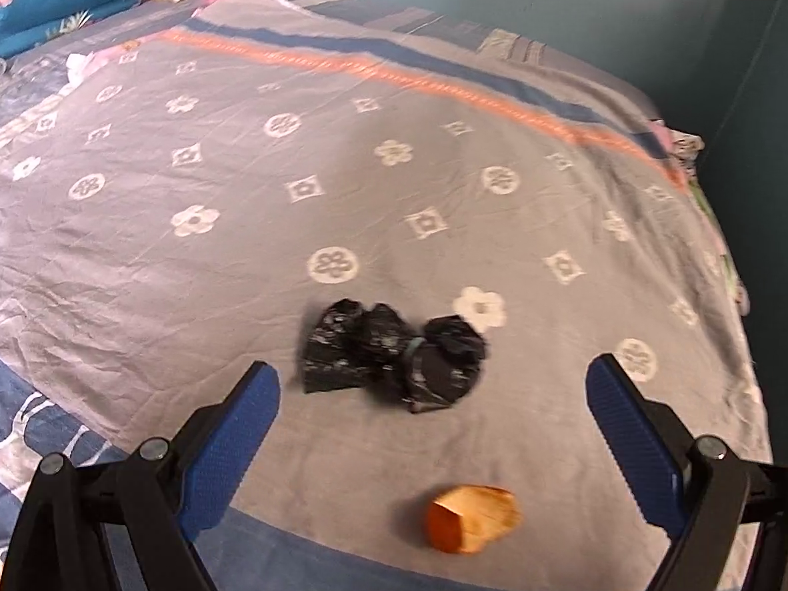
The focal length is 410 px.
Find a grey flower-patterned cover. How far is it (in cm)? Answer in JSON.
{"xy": [256, 163], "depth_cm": 42.5}
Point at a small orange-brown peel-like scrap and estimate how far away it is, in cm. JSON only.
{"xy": [456, 515], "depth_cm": 18.7}
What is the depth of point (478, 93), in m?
0.652
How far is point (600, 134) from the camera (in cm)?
63.5
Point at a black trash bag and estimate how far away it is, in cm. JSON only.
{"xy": [441, 374], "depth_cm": 26.0}
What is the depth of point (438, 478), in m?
0.236
